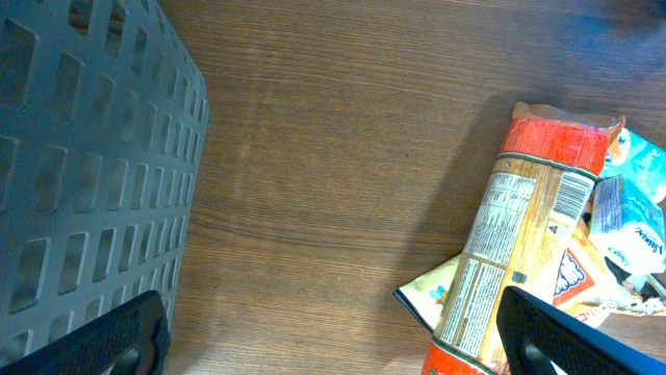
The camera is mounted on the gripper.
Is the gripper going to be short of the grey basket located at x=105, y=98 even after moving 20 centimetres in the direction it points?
No.

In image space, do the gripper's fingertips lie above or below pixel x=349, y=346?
The gripper's fingertips appear above pixel x=349, y=346 in the shot.

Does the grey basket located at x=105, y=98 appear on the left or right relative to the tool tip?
That's left.

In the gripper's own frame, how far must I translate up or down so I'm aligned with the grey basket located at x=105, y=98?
It's 3.9 centimetres up in the gripper's frame.

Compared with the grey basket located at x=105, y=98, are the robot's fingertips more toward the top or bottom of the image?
The robot's fingertips are closer to the bottom edge than the grey basket located at x=105, y=98.

